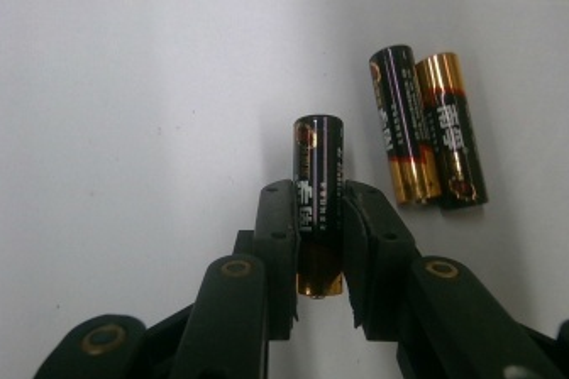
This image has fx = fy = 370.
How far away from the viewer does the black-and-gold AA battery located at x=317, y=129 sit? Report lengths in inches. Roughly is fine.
4 in, roughly.
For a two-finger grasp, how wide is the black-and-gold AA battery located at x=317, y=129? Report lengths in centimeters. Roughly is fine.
Probably around 1 cm.
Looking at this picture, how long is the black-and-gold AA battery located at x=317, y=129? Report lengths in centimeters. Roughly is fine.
I'd guess 5 cm.
